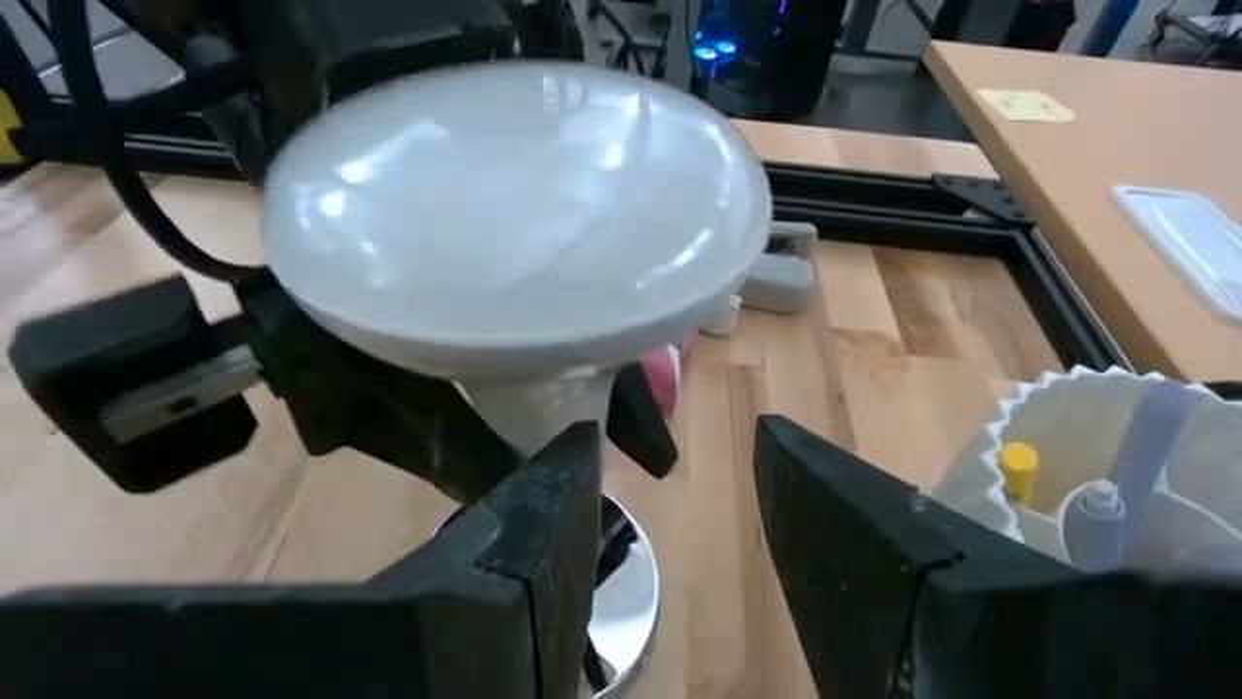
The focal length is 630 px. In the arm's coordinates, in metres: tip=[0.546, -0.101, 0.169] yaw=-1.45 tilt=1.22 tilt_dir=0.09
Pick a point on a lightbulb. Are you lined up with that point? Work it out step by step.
Lightbulb: pixel (517, 204)
Going straight down, the gripper lands: below the picture
Offset right in the picture ≈ -0.031 m
Offset up in the picture ≈ 0.028 m
Picture right, in the arm's axes = (cos(yaw), sin(yaw)) = (cos(-1.45), sin(-1.45)) = (0.121, -0.993)
Picture up, in the arm's axes = (-sin(yaw), cos(yaw)) = (0.993, 0.121)
Move = offset right × picture right + offset up × picture up = -0.031 × (0.121, -0.993) + 0.028 × (0.993, 0.121) = (0.024, 0.034) m
Goal = tip + move = (0.546, -0.101) + (0.024, 0.034) = (0.570, -0.067) m
Distance to move = √(0.024² + 0.034²) = 0.042 m
Lined up (within 0.02 m)? 0.042 ≥ 0.02, so no
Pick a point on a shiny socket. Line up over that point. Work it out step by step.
Shiny socket: pixel (620, 606)
Going straight down, the gripper lands: below the picture
Offset right in the picture ≈ 0.001 m
Offset up in the picture ≈ 0.050 m
Picture right, in the arm's axes = (cos(yaw), sin(yaw)) = (cos(-1.45), sin(-1.45)) = (0.121, -0.993)
Picture up, in the arm's axes = (-sin(yaw), cos(yaw)) = (0.993, 0.121)
Move = offset right × picture right + offset up × picture up = 0.001 × (0.121, -0.993) + 0.050 × (0.993, 0.121) = (0.050, 0.005) m
Goal = tip + move = (0.546, -0.101) + (0.050, 0.005) = (0.596, -0.096) m
Distance to move = √(0.050² + 0.005²) = 0.050 m
Lined up before moving (within 0.02 m)? 0.050 ≥ 0.02, so no
